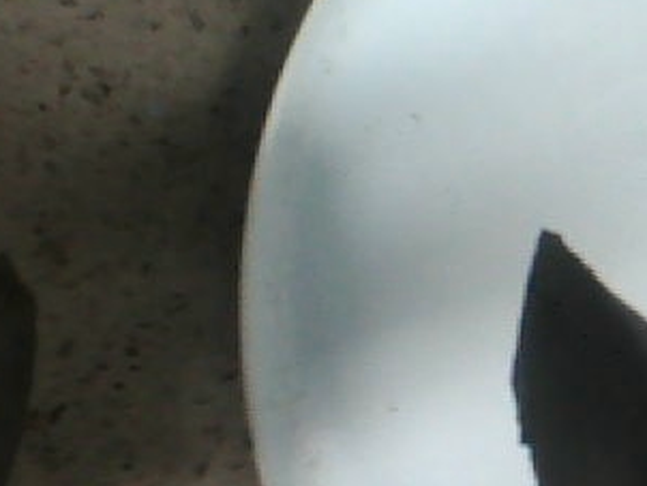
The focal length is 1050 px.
[request] So which is further, the spot at pixel (605, 180) or the spot at pixel (335, 155)?
[reply] spot at pixel (605, 180)
[request] What is the Euclidean distance between the spot at pixel (335, 155) and the spot at pixel (643, 54), in cm?
[reply] 6.3
[request] What is the distance between the camera and the spot at pixel (118, 339), in cm?
[reply] 15.8
[request] Need depth of the spot at pixel (459, 247) from the camera. Measure in cm.
[reply] 17.5
